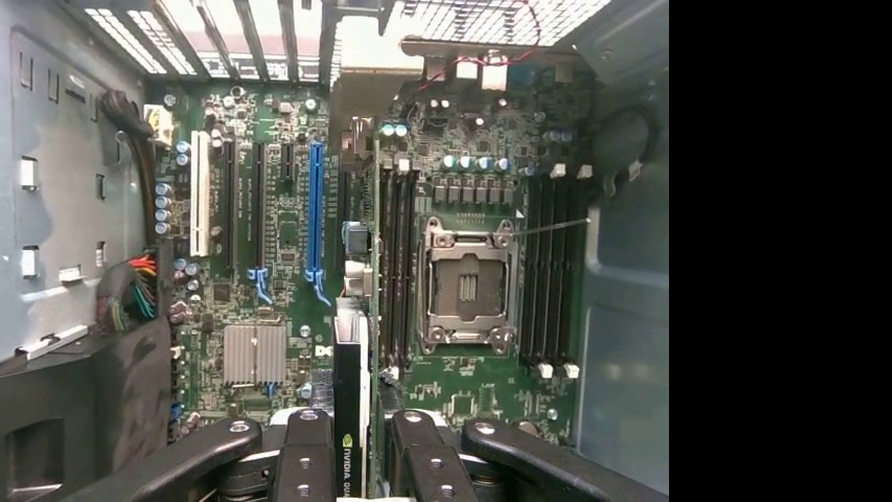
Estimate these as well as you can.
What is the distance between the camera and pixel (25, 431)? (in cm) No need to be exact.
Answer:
Approximately 17 centimeters
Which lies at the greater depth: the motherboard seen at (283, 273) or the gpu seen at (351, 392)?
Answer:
The motherboard
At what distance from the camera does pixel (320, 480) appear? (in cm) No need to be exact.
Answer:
Approximately 8 centimeters
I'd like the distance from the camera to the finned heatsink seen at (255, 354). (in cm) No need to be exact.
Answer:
Approximately 30 centimeters
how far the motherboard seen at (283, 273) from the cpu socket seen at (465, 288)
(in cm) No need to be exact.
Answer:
Approximately 14 centimeters
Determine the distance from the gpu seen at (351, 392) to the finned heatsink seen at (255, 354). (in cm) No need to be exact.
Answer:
Approximately 19 centimeters
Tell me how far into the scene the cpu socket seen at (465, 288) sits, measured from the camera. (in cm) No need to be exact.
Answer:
Approximately 31 centimeters
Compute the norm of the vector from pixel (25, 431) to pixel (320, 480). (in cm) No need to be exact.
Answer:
Approximately 16 centimeters
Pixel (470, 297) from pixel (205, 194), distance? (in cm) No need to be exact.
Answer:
Approximately 21 centimeters
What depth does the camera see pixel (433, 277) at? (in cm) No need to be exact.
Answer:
Approximately 31 centimeters
